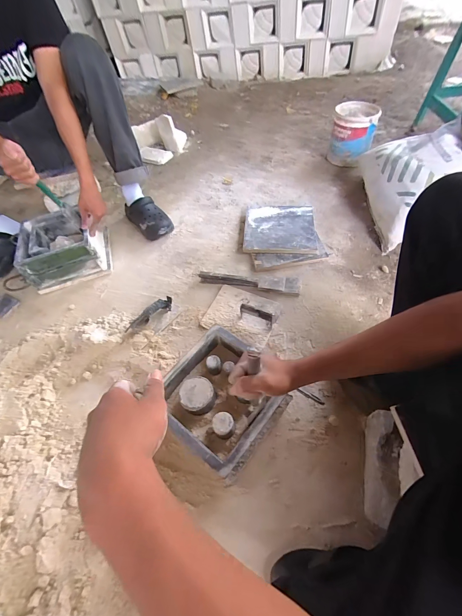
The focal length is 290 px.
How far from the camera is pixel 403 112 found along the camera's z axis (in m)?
1.588

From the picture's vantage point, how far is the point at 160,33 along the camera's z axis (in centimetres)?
175.0

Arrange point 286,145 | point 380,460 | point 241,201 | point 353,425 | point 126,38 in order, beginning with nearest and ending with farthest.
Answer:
point 380,460, point 353,425, point 241,201, point 286,145, point 126,38

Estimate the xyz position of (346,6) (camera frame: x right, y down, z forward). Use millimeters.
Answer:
(757, -1963, 1908)

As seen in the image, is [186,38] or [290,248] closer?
[290,248]

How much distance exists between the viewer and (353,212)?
106.5cm

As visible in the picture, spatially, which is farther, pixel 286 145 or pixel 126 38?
pixel 126 38

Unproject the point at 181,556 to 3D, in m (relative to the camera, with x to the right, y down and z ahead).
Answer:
(-0.029, 0.146, 0.167)

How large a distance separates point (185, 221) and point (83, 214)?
1.121 feet

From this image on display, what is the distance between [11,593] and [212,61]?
8.011ft

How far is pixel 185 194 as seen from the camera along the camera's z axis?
1232mm

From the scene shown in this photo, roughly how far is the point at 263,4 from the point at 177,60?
583 mm

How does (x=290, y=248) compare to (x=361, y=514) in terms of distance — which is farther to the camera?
(x=290, y=248)

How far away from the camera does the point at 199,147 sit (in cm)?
145.6

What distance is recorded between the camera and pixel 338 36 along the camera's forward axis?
1.941 meters

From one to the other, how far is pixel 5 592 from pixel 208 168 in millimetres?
1449

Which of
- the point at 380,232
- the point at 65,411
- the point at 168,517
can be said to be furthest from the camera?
the point at 380,232

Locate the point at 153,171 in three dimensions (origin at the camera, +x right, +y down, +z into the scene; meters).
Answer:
(-0.351, -0.622, 1.354)

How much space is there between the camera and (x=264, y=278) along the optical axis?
2.951 ft

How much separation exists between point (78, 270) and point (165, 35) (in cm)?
168.4

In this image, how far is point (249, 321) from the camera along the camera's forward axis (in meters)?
0.848

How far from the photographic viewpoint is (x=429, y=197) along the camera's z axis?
0.463 metres

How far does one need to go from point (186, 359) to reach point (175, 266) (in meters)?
0.430
